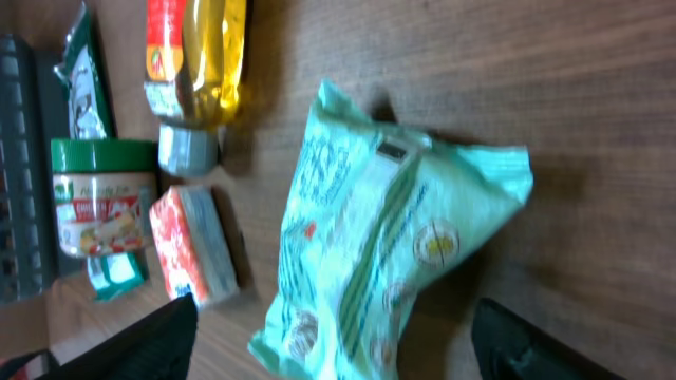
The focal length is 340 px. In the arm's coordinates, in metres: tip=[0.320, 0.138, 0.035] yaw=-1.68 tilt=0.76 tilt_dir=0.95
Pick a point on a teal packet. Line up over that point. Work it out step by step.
Teal packet: at (402, 198)
Spot straight below the gripper: (353, 304)
Gap right in the picture ≈ 0.012 m
Gap up in the picture ≈ 0.031 m
Picture right, in the arm's axes = (cos(yaw), sin(yaw)) = (cos(-1.68), sin(-1.68)) = (-0.109, -0.994)
Picture up, in the arm's axes = (-sin(yaw), cos(yaw)) = (0.994, -0.109)
Move = gap right × picture right + gap up × picture up = 0.012 × (-0.109, -0.994) + 0.031 × (0.994, -0.109) = (0.030, -0.015) m
Target = tip + move = (0.320, 0.138) + (0.030, -0.015) = (0.350, 0.123) m
Distance to move = √(0.030² + (-0.015)²) = 0.034 m
Already lined up (within 0.02 m)? 0.034 ≥ 0.02, so no
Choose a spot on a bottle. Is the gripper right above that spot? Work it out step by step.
Bottle: at (195, 26)
Spot straight below the gripper: (353, 304)
Gap right in the picture ≈ -0.097 m
Gap up in the picture ≈ 0.104 m
Picture right, in the arm's axes = (cos(yaw), sin(yaw)) = (cos(-1.68), sin(-1.68)) = (-0.109, -0.994)
Picture up, in the arm's axes = (-sin(yaw), cos(yaw)) = (0.994, -0.109)
Move = gap right × picture right + gap up × picture up = -0.097 × (-0.109, -0.994) + 0.104 × (0.994, -0.109) = (0.114, 0.085) m
Target = tip + move = (0.320, 0.138) + (0.114, 0.085) = (0.434, 0.223) m
Distance to move = √(0.114² + 0.085²) = 0.142 m
Lined up (within 0.02 m)? 0.142 ≥ 0.02, so no
